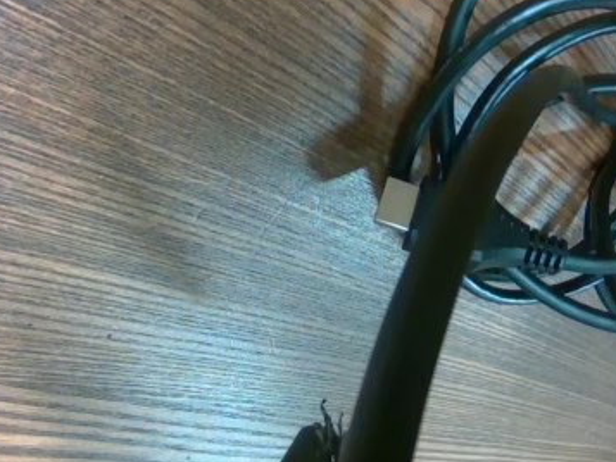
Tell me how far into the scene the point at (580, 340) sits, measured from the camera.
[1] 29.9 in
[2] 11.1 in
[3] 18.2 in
2

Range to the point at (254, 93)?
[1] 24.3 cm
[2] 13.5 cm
2

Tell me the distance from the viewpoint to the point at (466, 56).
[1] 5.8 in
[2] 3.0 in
1

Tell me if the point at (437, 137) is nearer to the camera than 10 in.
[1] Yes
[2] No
1

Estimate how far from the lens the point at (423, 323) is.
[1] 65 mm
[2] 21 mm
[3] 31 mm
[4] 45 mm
1

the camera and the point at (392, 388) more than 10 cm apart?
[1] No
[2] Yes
1

